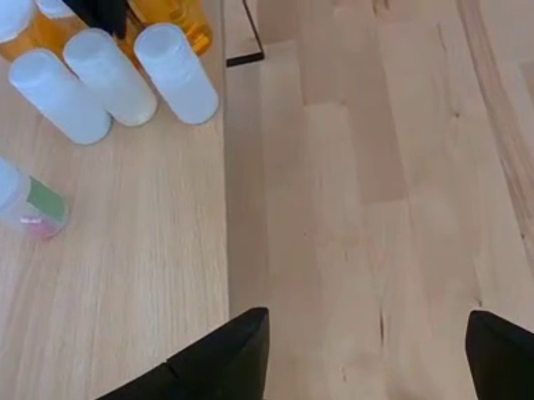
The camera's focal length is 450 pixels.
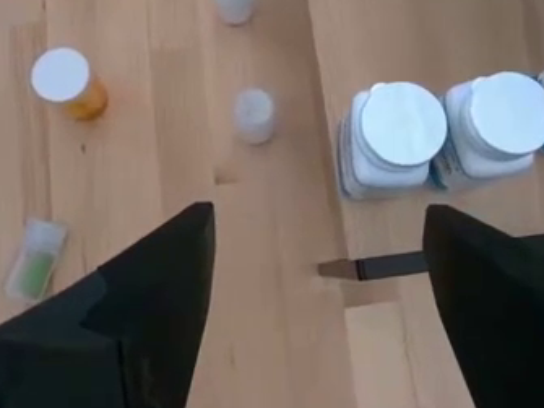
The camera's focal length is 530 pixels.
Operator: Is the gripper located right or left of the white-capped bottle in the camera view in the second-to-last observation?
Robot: right
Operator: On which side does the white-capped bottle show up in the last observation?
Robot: right
